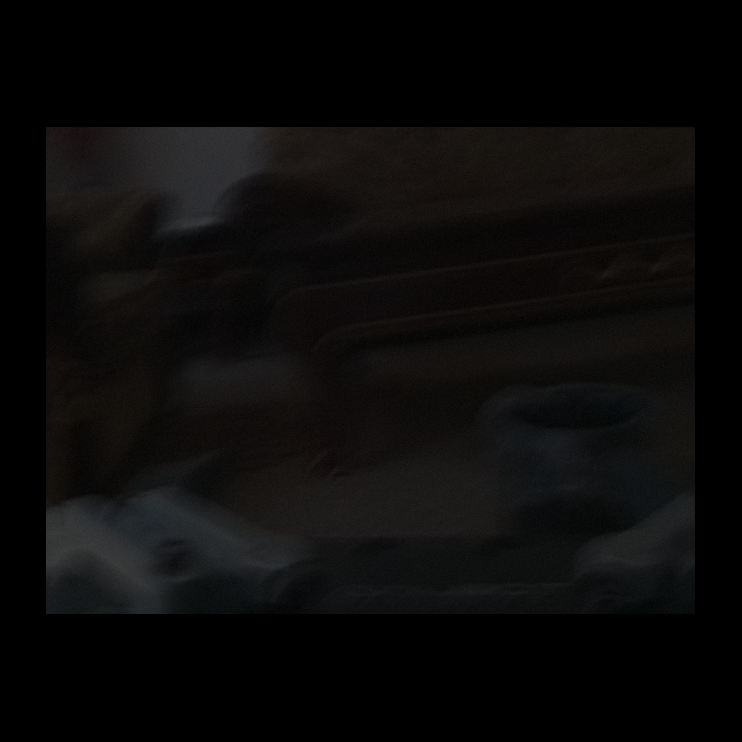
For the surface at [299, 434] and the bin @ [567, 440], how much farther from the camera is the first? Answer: 1.07 m.
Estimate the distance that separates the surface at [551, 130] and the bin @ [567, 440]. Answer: 2.62 m.
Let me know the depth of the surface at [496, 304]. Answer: 1.74 m.
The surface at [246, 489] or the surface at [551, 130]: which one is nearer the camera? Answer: The surface at [246, 489].
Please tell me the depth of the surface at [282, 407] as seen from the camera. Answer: 2.41 m.
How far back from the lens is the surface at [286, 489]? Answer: 1.79 m.
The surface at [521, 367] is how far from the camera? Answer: 2.48 m.
